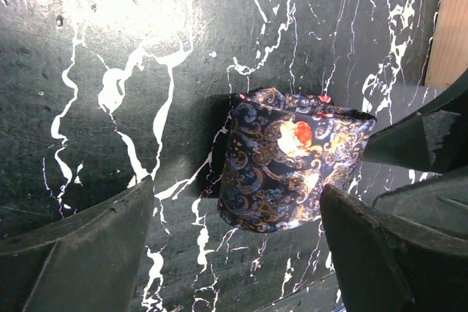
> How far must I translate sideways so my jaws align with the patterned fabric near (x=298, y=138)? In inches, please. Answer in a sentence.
To be in line with the patterned fabric near (x=298, y=138), the fingertips should slide 1.2 in right.
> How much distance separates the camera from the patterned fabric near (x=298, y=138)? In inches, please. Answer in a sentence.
The patterned fabric near (x=298, y=138) has a depth from the camera of 5.7 in.
